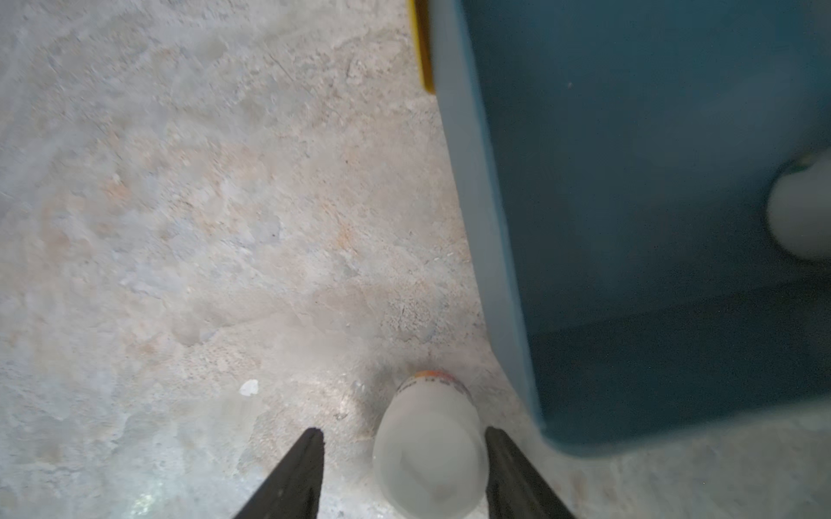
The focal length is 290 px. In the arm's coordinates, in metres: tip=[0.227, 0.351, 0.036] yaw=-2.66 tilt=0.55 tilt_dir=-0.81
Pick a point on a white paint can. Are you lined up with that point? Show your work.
White paint can: at (432, 453)
Spot straight below the gripper: (407, 436)
Gap right in the picture ≈ 0.009 m
Gap up in the picture ≈ 0.002 m
Picture right, in the arm's axes = (cos(yaw), sin(yaw)) = (cos(-2.66), sin(-2.66)) = (-0.886, -0.463)
Picture up, in the arm's axes = (-sin(yaw), cos(yaw)) = (0.463, -0.886)
Move = gap right · picture right + gap up · picture up = 0.009 · (-0.886, -0.463) + 0.002 · (0.463, -0.886) = (-0.007, -0.006) m
New position = tip + move = (0.227, 0.351) + (-0.007, -0.006) = (0.220, 0.345) m
Distance to move = √((-0.007)² + (-0.006)²) = 0.009 m
Lined up (within 0.02 m)? 0.009 < 0.02, so yes
